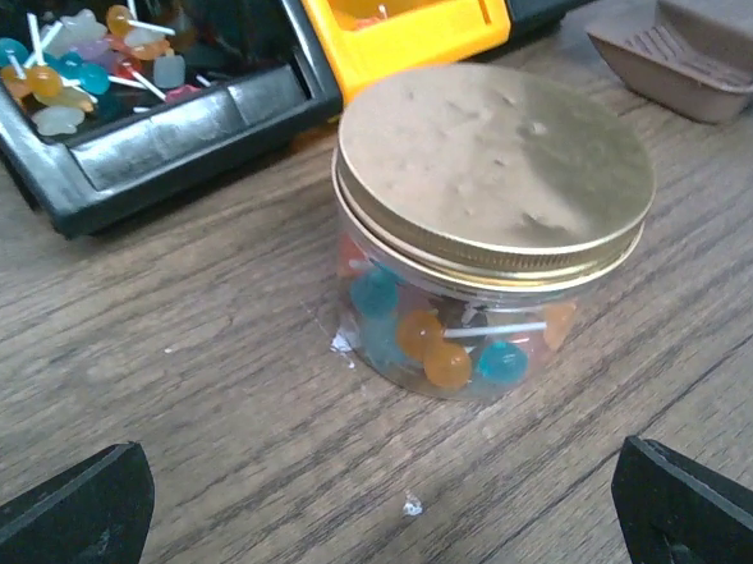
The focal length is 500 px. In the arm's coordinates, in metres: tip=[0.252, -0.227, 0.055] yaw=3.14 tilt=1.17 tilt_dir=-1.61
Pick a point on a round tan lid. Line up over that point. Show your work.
Round tan lid: pixel (483, 170)
Going straight down, the gripper lands at: (369, 543)
Offset right in the image ≈ 0.023 m
Offset up in the image ≈ 0.065 m
Image right, in the arm's axes = (cos(yaw), sin(yaw)) = (cos(3.14), sin(3.14)) = (-1.000, 0.002)
Image up, in the arm's axes = (-sin(yaw), cos(yaw)) = (-0.002, -1.000)
Move = offset right × image right + offset up × image up = 0.023 × (-1.000, 0.002) + 0.065 × (-0.002, -1.000) = (-0.023, -0.065) m
New position = tip + move = (0.252, -0.227) + (-0.023, -0.065) = (0.229, -0.292) m
Distance to move = √((-0.023)² + (-0.065)²) = 0.069 m
Already lined up (within 0.02 m)? 0.069 ≥ 0.02, so no
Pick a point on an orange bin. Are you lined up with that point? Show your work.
Orange bin: pixel (379, 27)
Going straight down, the gripper lands at: (369, 543)
Offset right in the image ≈ 0.000 m
Offset up in the image ≈ 0.201 m
Image right, in the arm's axes = (cos(yaw), sin(yaw)) = (cos(3.14), sin(3.14)) = (-1.000, 0.002)
Image up, in the arm's axes = (-sin(yaw), cos(yaw)) = (-0.002, -1.000)
Move = offset right × image right + offset up × image up = 0.000 × (-1.000, 0.002) + 0.201 × (-0.002, -1.000) = (0.000, -0.201) m
New position = tip + move = (0.252, -0.227) + (0.000, -0.201) = (0.252, -0.428) m
Distance to move = √(0.000² + (-0.201)²) = 0.201 m
Lined up (within 0.02 m)? 0.201 ≥ 0.02, so no
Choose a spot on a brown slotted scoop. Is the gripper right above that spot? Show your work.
Brown slotted scoop: pixel (665, 40)
Going straight down, the gripper lands at: (369, 543)
Offset right in the image ≈ 0.190 m
Offset up in the image ≈ 0.299 m
Image right, in the arm's axes = (cos(yaw), sin(yaw)) = (cos(3.14), sin(3.14)) = (-1.000, 0.002)
Image up, in the arm's axes = (-sin(yaw), cos(yaw)) = (-0.002, -1.000)
Move = offset right × image right + offset up × image up = 0.190 × (-1.000, 0.002) + 0.299 × (-0.002, -1.000) = (-0.191, -0.299) m
New position = tip + move = (0.252, -0.227) + (-0.191, -0.299) = (0.061, -0.526) m
Distance to move = √((-0.191)² + (-0.299)²) = 0.355 m
Lined up (within 0.02 m)? 0.355 ≥ 0.02, so no
